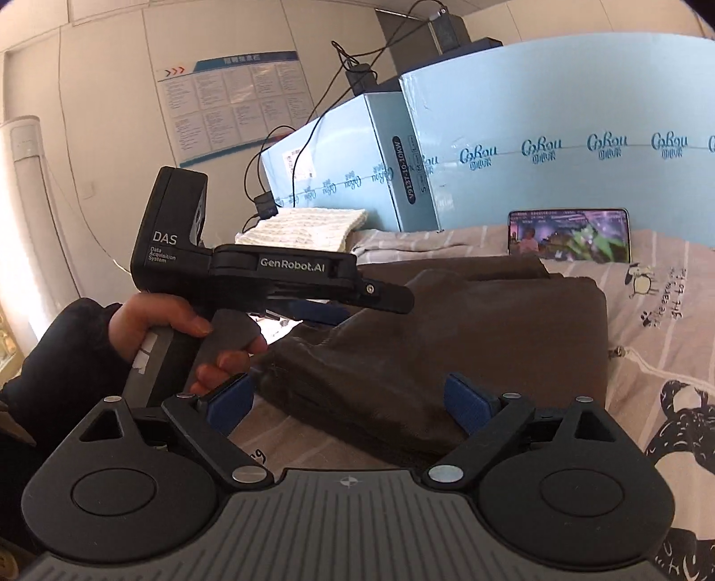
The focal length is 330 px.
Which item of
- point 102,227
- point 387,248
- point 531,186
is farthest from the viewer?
point 102,227

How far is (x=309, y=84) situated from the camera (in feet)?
7.718

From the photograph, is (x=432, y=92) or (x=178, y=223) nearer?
(x=178, y=223)

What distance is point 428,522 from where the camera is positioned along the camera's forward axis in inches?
1.73

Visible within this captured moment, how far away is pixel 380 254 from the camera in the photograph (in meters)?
0.476

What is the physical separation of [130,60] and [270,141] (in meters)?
1.280

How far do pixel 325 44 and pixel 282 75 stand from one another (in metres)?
0.629

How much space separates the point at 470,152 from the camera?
393 millimetres

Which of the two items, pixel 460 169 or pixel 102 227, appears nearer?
pixel 460 169

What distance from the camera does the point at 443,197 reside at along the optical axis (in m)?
0.452

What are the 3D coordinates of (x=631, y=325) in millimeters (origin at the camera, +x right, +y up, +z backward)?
(221, -21, -188)

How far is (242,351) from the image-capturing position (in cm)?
20.7

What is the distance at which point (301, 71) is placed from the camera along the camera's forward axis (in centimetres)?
228.9

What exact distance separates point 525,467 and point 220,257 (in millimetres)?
158

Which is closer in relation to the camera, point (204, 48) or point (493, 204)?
point (493, 204)

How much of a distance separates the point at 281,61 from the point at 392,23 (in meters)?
1.680

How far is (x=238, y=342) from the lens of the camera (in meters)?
0.206

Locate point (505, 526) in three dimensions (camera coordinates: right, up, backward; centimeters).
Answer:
(2.6, -3.7, -4.0)

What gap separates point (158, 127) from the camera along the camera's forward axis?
1745 mm

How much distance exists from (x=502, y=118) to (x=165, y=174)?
1.250 feet

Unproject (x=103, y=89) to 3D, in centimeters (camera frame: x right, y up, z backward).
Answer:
(-159.8, 137.4, -142.8)

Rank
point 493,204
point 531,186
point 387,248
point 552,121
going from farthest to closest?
1. point 387,248
2. point 493,204
3. point 531,186
4. point 552,121

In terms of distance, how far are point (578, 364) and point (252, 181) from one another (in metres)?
2.380
